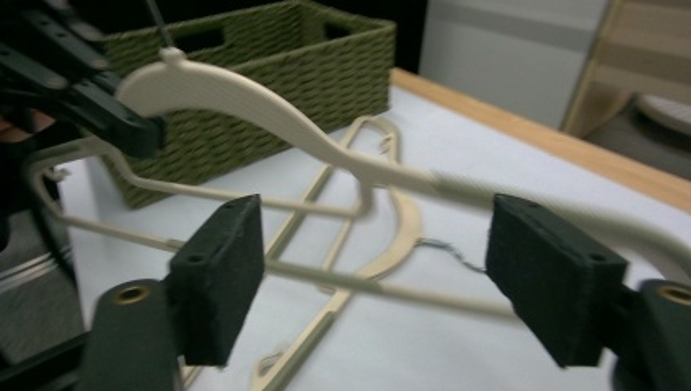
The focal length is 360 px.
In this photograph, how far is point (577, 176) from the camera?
0.392 metres

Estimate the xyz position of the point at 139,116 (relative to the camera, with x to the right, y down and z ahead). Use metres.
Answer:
(-0.097, -0.037, 0.166)

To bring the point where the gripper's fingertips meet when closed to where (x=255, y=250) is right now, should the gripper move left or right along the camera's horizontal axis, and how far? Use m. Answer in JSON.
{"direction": "left", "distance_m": 0.034}

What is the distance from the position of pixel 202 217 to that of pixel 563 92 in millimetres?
1450

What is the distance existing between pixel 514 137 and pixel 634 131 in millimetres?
1521

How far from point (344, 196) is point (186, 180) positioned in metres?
0.182

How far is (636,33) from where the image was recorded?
113.4 centimetres

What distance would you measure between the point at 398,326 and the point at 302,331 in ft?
0.238

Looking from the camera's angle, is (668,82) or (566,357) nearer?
(566,357)

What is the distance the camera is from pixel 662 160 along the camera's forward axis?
139.5cm

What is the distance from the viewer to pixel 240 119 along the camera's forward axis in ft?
1.337

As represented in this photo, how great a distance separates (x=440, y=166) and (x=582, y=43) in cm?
119.0

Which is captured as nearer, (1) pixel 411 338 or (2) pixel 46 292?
(1) pixel 411 338

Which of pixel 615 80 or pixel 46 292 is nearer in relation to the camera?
pixel 46 292

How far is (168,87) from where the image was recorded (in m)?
0.152

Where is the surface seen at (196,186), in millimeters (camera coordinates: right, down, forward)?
(-172, -10, 411)

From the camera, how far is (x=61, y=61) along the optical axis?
178mm

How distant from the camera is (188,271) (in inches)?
2.76

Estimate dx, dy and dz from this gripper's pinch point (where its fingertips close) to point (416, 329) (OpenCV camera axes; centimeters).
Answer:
(4.5, 9.4, 15.1)

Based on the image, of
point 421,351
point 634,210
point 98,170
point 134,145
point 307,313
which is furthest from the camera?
point 98,170

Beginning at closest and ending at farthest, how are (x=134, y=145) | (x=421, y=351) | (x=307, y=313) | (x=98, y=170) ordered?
1. (x=134, y=145)
2. (x=421, y=351)
3. (x=307, y=313)
4. (x=98, y=170)

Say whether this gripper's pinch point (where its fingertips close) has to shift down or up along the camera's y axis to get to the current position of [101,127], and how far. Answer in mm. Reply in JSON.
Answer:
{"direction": "up", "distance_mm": 38}

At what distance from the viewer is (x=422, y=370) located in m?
0.240

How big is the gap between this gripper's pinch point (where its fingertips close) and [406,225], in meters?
0.239

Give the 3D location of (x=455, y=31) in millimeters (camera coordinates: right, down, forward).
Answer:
(489, -721, 1556)

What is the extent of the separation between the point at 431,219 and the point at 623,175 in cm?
26.0

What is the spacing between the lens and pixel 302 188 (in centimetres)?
40.3
